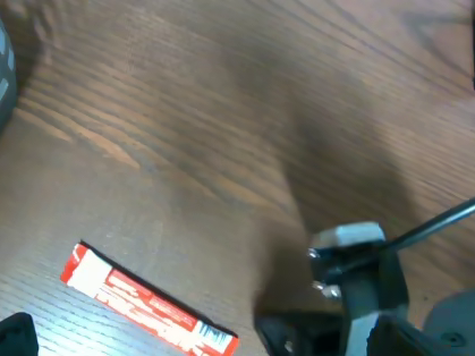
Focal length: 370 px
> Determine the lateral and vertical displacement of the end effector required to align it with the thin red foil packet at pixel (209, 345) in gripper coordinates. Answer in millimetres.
Right 8 mm and down 174 mm
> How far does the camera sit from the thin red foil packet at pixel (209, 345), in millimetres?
315 mm
